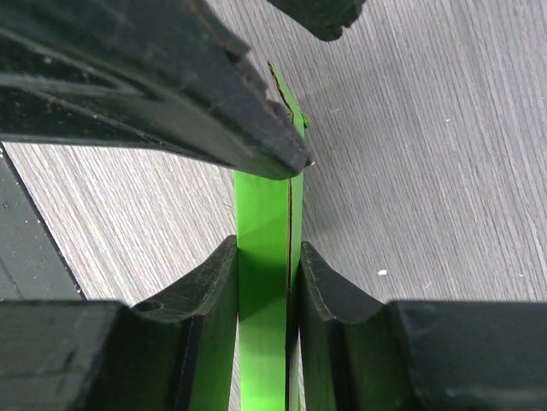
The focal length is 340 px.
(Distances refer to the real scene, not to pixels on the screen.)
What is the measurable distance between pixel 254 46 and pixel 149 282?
0.521 feet

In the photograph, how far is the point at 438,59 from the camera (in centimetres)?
17.7

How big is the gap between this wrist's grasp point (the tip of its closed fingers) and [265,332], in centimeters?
3.7

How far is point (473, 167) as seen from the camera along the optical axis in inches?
7.45

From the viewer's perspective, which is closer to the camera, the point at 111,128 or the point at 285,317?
the point at 111,128

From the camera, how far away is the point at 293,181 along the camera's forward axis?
11.8 cm

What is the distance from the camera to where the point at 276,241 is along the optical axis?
0.120 meters

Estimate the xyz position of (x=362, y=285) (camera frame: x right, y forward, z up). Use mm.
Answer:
(55, 210, -50)

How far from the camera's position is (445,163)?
0.622 ft

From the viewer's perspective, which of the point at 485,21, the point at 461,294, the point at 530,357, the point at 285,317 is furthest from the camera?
the point at 461,294

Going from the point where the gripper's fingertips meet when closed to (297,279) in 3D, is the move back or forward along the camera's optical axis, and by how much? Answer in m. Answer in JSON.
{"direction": "back", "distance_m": 0.026}

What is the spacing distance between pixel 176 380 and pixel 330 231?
0.155 m

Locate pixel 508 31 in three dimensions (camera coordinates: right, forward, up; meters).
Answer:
(0.122, 0.172, 0.090)

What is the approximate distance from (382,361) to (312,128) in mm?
162

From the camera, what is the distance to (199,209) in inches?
8.07

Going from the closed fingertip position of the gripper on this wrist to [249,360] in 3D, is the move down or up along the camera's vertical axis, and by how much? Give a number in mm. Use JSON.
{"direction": "down", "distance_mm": 45}

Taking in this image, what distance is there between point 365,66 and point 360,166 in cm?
5.4

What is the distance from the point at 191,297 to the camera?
0.081 meters

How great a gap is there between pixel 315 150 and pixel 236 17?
0.083 m

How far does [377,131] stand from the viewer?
0.188 meters

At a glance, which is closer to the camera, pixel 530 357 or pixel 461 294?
pixel 530 357

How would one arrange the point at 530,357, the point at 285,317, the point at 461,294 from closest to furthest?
the point at 530,357 → the point at 285,317 → the point at 461,294

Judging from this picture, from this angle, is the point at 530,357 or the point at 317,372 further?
the point at 317,372

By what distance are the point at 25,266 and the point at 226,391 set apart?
19.5cm

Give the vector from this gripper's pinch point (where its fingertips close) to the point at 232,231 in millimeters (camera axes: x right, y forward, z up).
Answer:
(-23, 58, 2)

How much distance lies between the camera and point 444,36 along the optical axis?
0.175 m

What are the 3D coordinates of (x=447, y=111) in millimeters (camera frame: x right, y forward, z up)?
(95, 183, 51)
